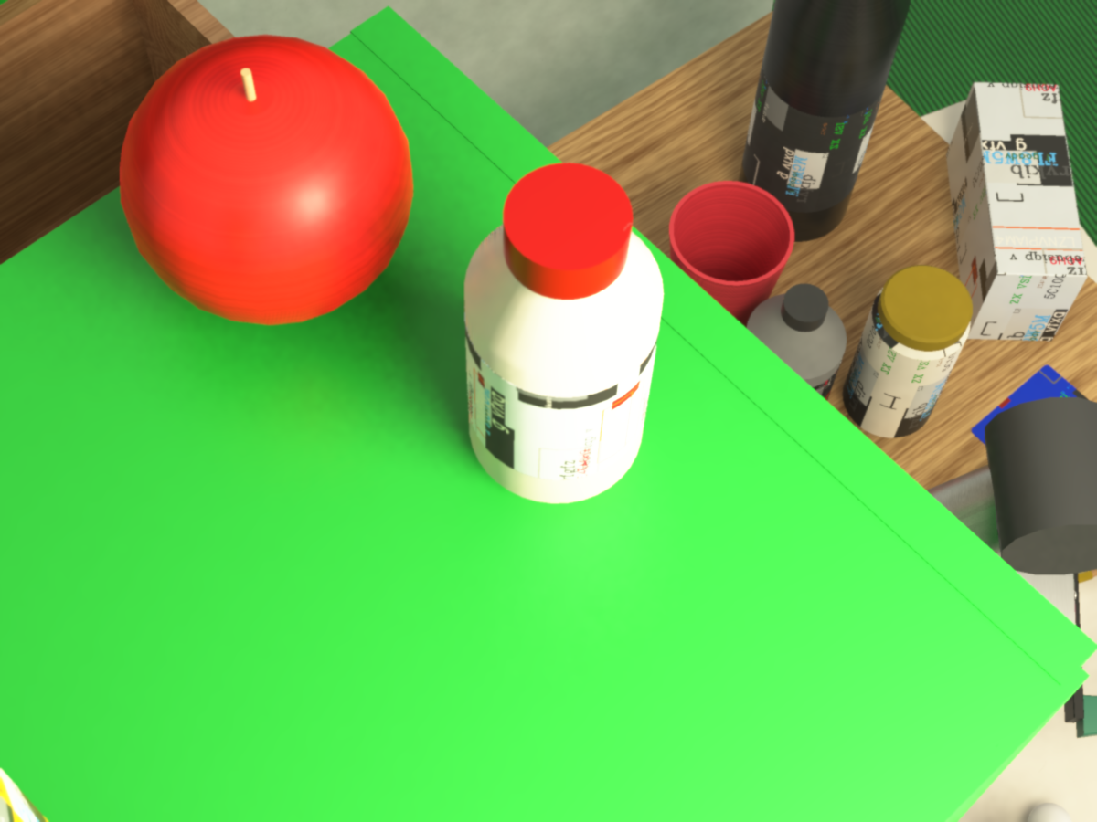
Okay, the bottle near [560, 336] versus the jar near [907, 351]: which one's closer to the camera? Answer: The bottle.
I want to know how far point [452, 224] is from the camera. Answer: Around 0.520 m.
What's the 3D distance point [486, 324] to the jar near [907, 351]? Answer: Around 0.768 m.
From the viewpoint of this shot, is the box near [1015, 211] under 2 m away? Answer: Yes.
